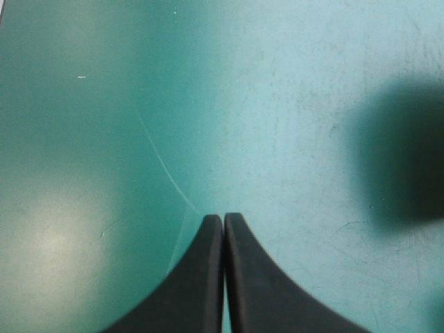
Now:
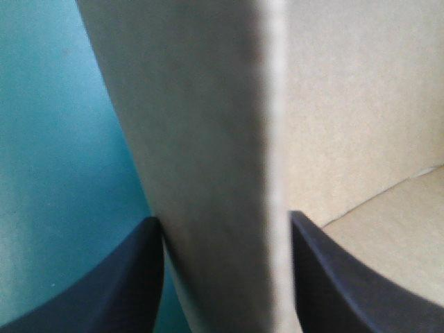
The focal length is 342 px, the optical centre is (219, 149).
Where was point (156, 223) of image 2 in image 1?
on the gripper
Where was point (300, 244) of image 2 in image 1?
on the gripper
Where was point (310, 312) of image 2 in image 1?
on the gripper
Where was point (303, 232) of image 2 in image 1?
on the gripper
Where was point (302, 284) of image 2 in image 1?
on the gripper
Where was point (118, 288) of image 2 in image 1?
on the gripper
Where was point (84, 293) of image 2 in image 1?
on the gripper
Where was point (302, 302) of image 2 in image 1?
on the gripper
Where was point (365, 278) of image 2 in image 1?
on the gripper
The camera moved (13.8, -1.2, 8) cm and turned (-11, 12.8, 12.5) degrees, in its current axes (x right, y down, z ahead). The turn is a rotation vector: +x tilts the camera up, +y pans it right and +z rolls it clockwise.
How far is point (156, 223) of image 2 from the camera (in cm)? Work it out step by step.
Match in image 1: it moves with the camera, so can't triangulate
Estimated depth ~ 11.0 cm
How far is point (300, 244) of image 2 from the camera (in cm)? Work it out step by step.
Match in image 1: it moves with the camera, so can't triangulate
Estimated depth ~ 9.9 cm
